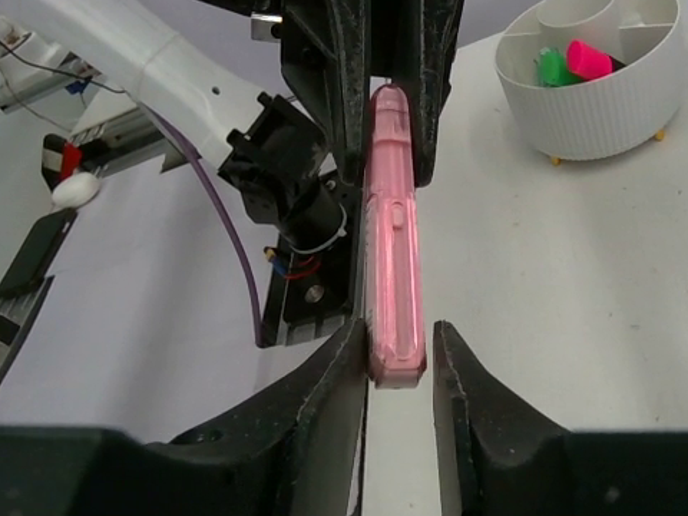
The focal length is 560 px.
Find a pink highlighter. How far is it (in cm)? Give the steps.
Position in the image: (392, 247)
Endpoints: (367, 238), (417, 235)
Size in pixels = sqrt((417 - 367)^2 + (238 - 235)^2) = 50 px
Real size: about 1.3 cm
Distance from the camera = focal length * real size / size in pixels = 560 * 1.3 / 50 = 14.6 cm
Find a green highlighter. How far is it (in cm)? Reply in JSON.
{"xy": [555, 75], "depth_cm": 41.7}
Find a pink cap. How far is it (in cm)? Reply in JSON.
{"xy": [586, 62], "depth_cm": 40.0}
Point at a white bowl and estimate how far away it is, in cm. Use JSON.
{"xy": [592, 119], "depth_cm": 43.4}
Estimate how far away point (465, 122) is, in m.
0.605
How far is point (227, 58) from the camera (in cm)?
76.2
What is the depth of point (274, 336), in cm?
52.5
